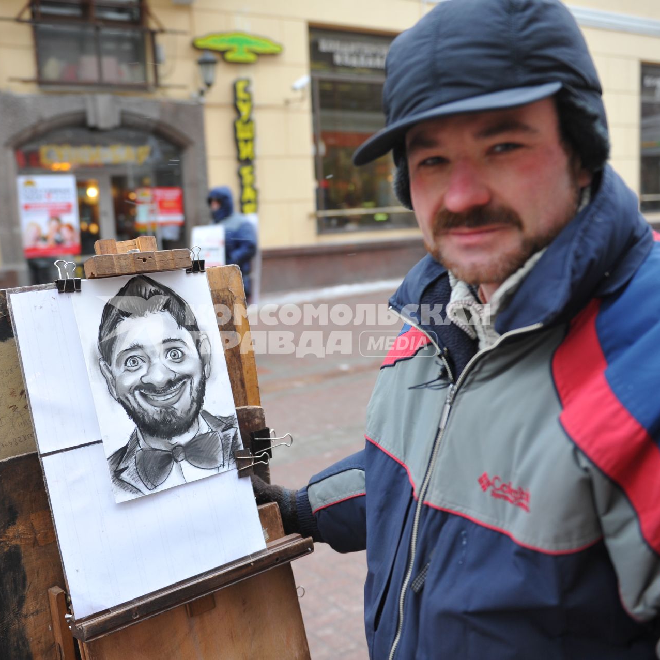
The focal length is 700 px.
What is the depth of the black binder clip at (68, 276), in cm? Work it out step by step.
Edges: (66, 261), (66, 292)
True span ≈ 7.3 cm
Span in pixels = 292 − 261 = 31 px
Distance = focal length × true span / span in pixels = 700 × 7.3 / 31 = 164.8 cm
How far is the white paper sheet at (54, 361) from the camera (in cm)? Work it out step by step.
Edges: (39, 290), (70, 448)
True span ≈ 35.7 cm
Span in pixels = √((70 − 39)² + (448 − 290)²) = 161 px
Distance = focal length × true span / span in pixels = 700 × 35.7 / 161 = 155.2 cm
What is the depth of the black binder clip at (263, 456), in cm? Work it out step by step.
Edges: (238, 476), (290, 433)
True span ≈ 17.6 cm
Span in pixels = √((290 − 238)² + (476 − 433)²) = 67 px
Distance = focal length × true span / span in pixels = 700 × 17.6 / 67 = 183.9 cm
